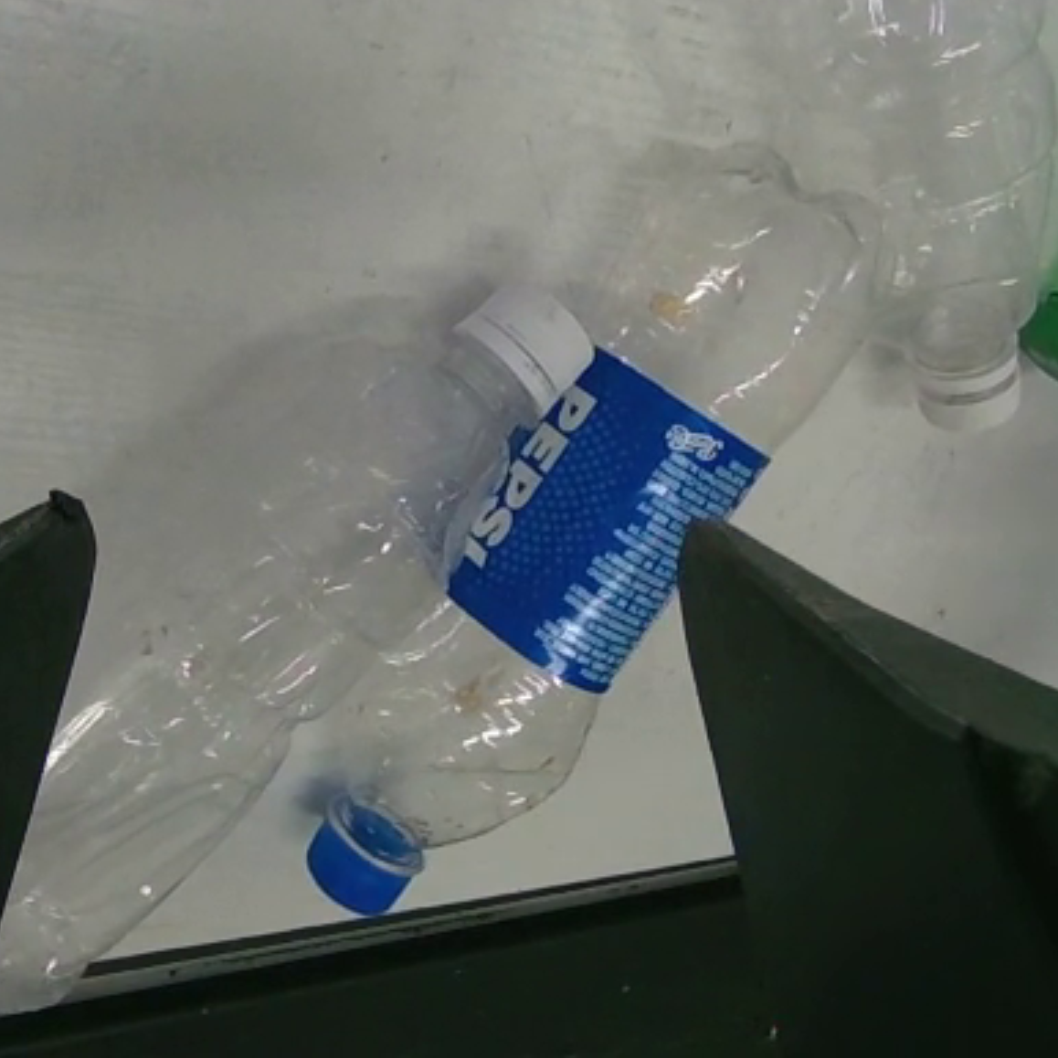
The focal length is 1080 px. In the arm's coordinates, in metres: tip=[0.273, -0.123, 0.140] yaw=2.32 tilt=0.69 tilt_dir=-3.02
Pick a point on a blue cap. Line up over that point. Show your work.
Blue cap: pixel (363, 859)
Going straight down, the gripper lands at: (171, 322)
Offset right in the picture ~ 0.036 m
Offset up in the picture ~ -0.151 m
Picture right, in the arm's axes = (cos(yaw), sin(yaw)) = (cos(2.32), sin(2.32)) = (-0.681, 0.732)
Picture up, in the arm's axes = (-sin(yaw), cos(yaw)) = (-0.732, -0.681)
Move = offset right * picture right + offset up * picture up = 0.036 * (-0.681, 0.732) + (-0.151) * (-0.732, -0.681) = (0.086, 0.129) m
Target = tip + move = (0.273, -0.123) + (0.086, 0.129) = (0.359, 0.006) m
Distance to move = sqrt(0.086**2 + 0.129**2) = 0.155 m
Already lined up (within 0.02 m)? 0.155 >= 0.02, so no
